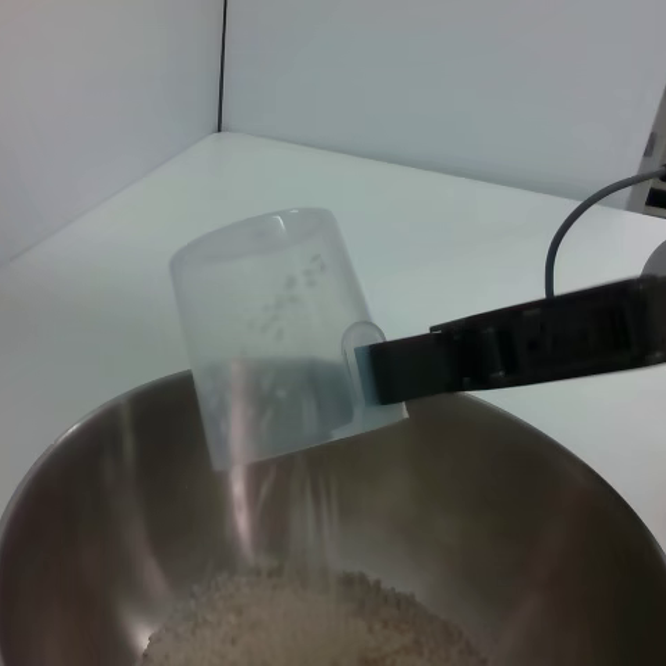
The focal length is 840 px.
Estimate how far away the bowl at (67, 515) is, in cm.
29.0
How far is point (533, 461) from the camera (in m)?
0.336
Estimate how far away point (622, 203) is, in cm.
75.4
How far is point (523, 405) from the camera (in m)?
0.500
